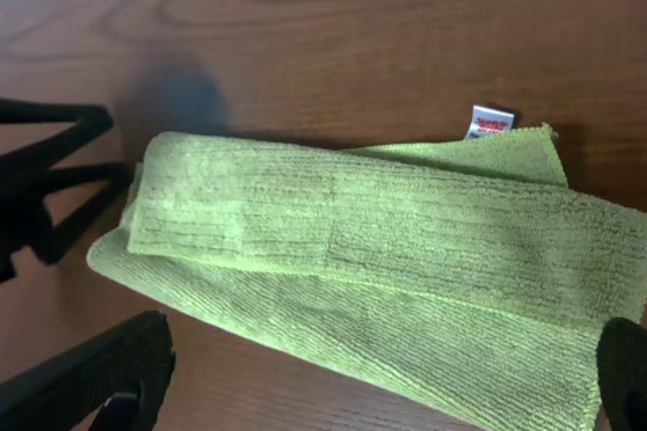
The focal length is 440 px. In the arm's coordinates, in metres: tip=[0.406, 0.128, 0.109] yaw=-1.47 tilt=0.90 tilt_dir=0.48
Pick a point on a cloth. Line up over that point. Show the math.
Cloth: at (385, 266)
Where the gripper would land: (491, 360)
Error right in the picture ≈ -0.044 m
Error up in the picture ≈ 0.043 m
Picture right, in the arm's axes = (cos(yaw), sin(yaw)) = (cos(-1.47), sin(-1.47)) = (0.101, -0.995)
Picture up, in the arm's axes = (-sin(yaw), cos(yaw)) = (0.995, 0.101)
Move = error right × picture right + error up × picture up = -0.044 × (0.101, -0.995) + 0.043 × (0.995, 0.101) = (0.038, 0.048) m
Target = tip + move = (0.406, 0.128) + (0.038, 0.048) = (0.444, 0.176) m
Distance to move = √(0.038² + 0.048²) = 0.061 m
Lined up before the move (within 0.02 m)? 0.061 ≥ 0.02, so no
